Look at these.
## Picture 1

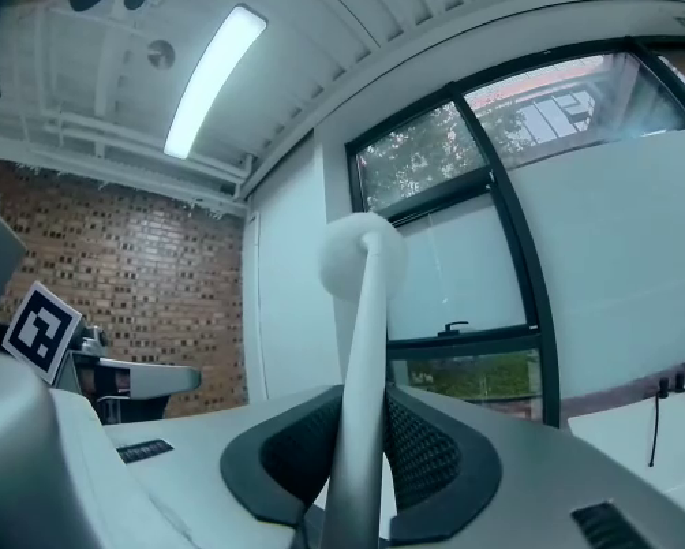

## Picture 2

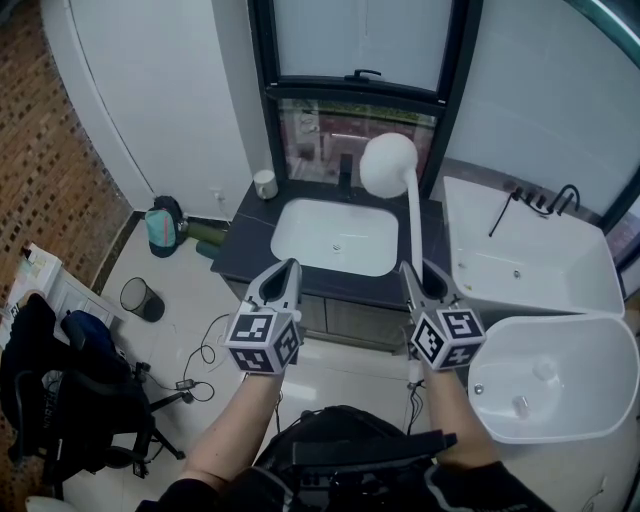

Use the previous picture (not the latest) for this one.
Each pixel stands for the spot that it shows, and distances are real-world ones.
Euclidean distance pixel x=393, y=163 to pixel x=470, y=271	1.2 m.
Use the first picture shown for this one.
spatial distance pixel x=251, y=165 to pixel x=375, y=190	2.2 m.
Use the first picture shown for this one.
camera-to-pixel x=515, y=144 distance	1.0 m.
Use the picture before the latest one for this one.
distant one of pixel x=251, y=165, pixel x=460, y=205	Pixel x=251, y=165.
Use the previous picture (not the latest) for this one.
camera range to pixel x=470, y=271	1.1 m.
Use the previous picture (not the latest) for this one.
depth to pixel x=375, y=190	1.8 m.
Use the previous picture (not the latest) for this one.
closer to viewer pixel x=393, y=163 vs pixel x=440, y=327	Pixel x=440, y=327.
